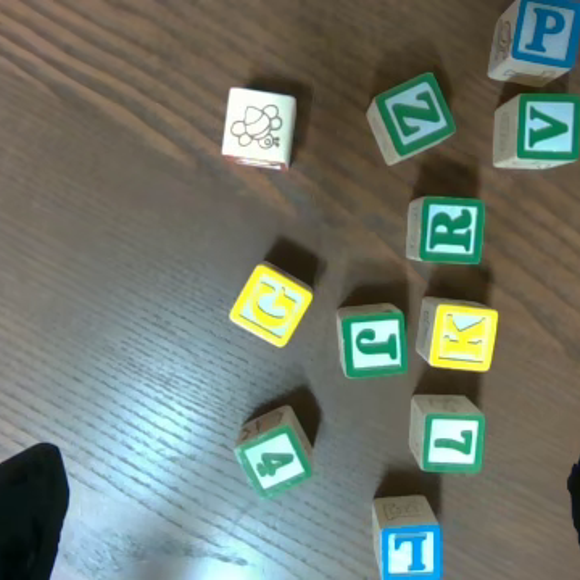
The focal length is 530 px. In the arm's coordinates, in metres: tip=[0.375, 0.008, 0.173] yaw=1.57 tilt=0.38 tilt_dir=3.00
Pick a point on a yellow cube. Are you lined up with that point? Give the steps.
Yellow cube: pixel (273, 300)
Spot straight below the gripper: (294, 337)
Offset right in the image ≈ -0.010 m
Offset up in the image ≈ 0.018 m
Image right, in the arm's axes = (cos(yaw), sin(yaw)) = (cos(1.57), sin(1.57)) = (0.001, 1.000)
Image up, in the arm's axes = (-sin(yaw), cos(yaw)) = (-1.000, 0.001)
Move = offset right × image right + offset up × image up = -0.010 × (0.001, 1.000) + 0.018 × (-1.000, 0.001) = (-0.018, -0.010) m
New position = tip + move = (0.375, 0.008) + (-0.018, -0.010) = (0.357, -0.002) m
Length of the move = √((-0.018)² + (-0.010)²) = 0.021 m
Lined up (within 0.02 m)? 0.021 ≥ 0.02, so no
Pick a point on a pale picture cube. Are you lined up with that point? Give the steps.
Pale picture cube: pixel (263, 111)
Spot straight below the gripper: (294, 337)
Offset right in the image ≈ -0.015 m
Offset up in the image ≈ 0.103 m
Image right, in the arm's axes = (cos(yaw), sin(yaw)) = (cos(1.57), sin(1.57)) = (0.001, 1.000)
Image up, in the arm's axes = (-sin(yaw), cos(yaw)) = (-1.000, 0.001)
Move = offset right × image right + offset up × image up = -0.015 × (0.001, 1.000) + 0.103 × (-1.000, 0.001) = (-0.103, -0.015) m
New position = tip + move = (0.375, 0.008) + (-0.103, -0.015) = (0.272, -0.007) m
Length of the move = √((-0.103)² + (-0.015)²) = 0.104 m
Lined up (within 0.02 m)? 0.104 ≥ 0.02, so no
